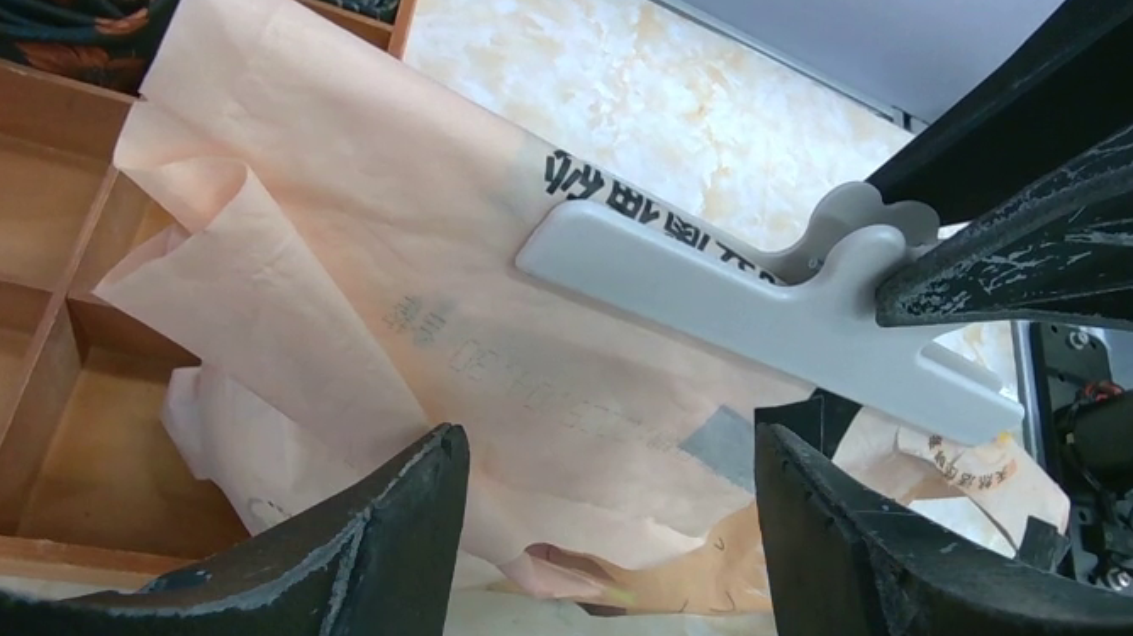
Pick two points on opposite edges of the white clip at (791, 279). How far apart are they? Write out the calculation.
True size ≈ 3.8 cm
Edges: (759, 362), (823, 199)
Size in the image = √((823 − 759)² + (362 − 199)²) = 175 px
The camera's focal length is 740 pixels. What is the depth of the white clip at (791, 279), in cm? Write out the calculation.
Depth = focal length × true size / size in the image = 740 × 3.8 / 175 = 16.1 cm
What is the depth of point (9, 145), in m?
0.300
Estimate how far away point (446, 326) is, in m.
0.141
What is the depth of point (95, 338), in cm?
27.5
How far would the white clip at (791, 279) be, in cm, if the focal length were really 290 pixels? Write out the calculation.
Depth = focal length × true size / size in the image = 290 × 3.8 / 175 = 6.3 cm
